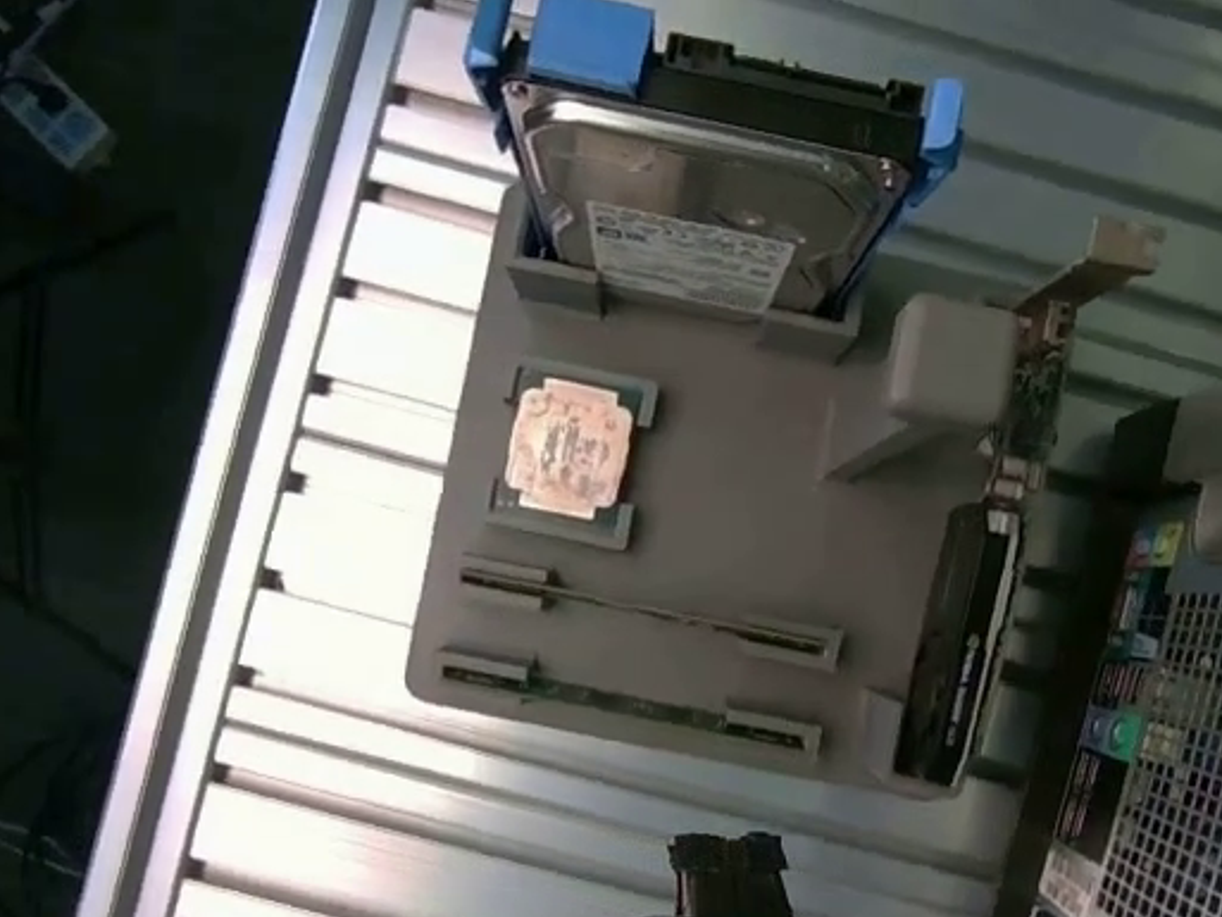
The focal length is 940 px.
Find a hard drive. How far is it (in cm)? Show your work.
Position in the image: (701, 175)
Edges: (498, 118), (902, 212)
Apparent size = sqrt((902 - 498)^2 + (212 - 118)^2) = 415 px
Real size ≈ 10.5 cm
Distance = focal length * real size / apparent size = 940 * 10.5 / 415 = 23.8 cm
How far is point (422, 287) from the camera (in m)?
0.37
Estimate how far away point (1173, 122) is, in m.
0.37
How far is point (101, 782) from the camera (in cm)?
117.4
